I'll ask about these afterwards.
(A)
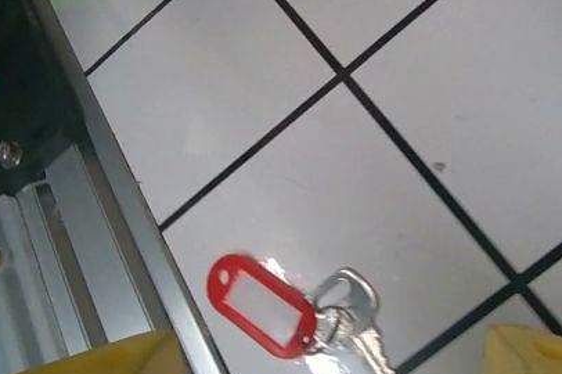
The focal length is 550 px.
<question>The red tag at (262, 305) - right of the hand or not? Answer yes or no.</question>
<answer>No</answer>
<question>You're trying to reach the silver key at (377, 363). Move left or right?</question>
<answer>Right</answer>
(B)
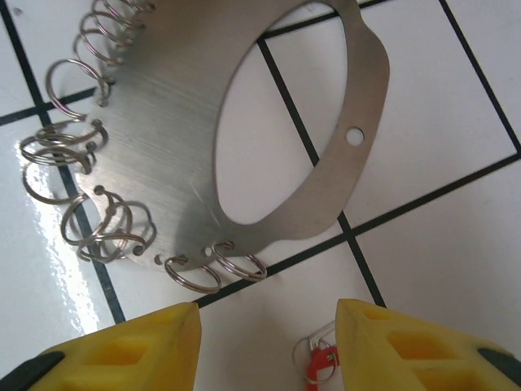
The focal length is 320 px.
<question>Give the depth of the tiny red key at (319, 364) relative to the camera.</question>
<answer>0.129 meters</answer>
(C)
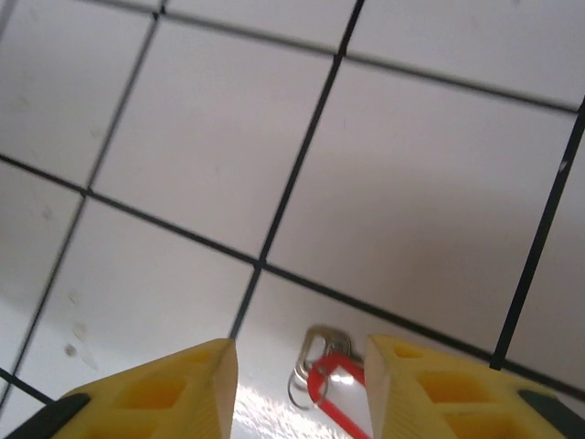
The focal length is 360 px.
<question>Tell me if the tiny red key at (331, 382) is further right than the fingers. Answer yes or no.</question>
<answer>Yes</answer>
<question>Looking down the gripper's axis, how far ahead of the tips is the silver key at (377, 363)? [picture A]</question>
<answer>0.059 meters</answer>
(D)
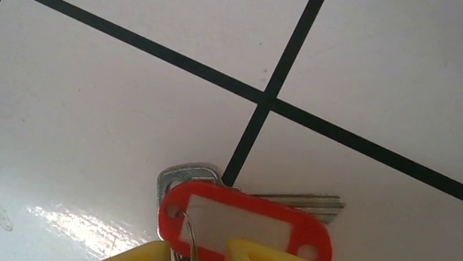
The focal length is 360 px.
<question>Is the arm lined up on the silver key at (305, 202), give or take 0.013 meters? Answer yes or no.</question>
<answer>No</answer>
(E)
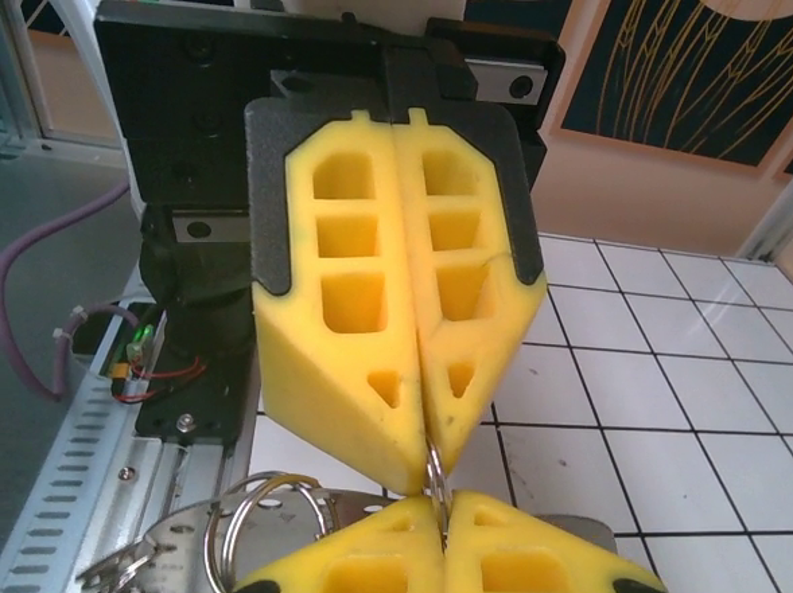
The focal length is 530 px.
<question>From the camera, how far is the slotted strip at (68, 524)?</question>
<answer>0.326 meters</answer>
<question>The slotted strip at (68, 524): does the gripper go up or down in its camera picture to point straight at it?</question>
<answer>Down</answer>
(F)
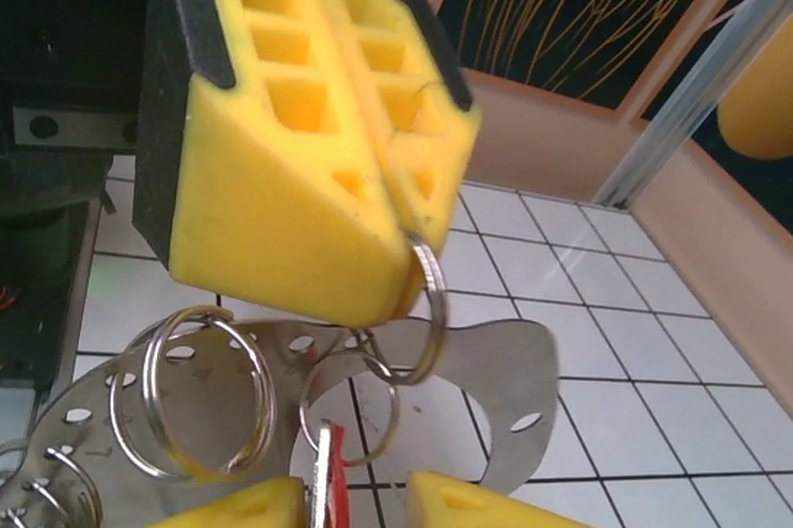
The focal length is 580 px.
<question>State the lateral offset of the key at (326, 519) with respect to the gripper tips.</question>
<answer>Left by 0.004 meters</answer>
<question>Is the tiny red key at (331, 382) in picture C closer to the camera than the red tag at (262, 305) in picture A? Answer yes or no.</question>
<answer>Yes</answer>
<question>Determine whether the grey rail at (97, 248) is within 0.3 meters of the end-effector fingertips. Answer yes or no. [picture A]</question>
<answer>Yes</answer>
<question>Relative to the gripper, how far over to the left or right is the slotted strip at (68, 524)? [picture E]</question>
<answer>Left by 0.228 meters</answer>
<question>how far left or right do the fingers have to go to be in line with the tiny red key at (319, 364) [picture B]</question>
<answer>Right by 0.022 meters</answer>
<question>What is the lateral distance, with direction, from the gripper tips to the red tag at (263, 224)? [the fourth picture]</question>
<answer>Right by 0.019 meters</answer>
